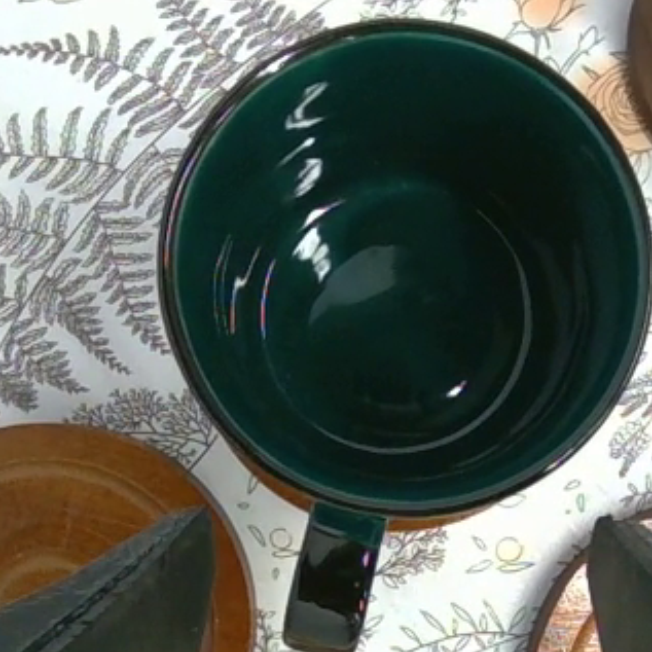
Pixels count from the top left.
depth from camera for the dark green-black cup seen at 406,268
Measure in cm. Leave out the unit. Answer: 23.9
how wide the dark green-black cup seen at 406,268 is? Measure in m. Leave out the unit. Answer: 0.088
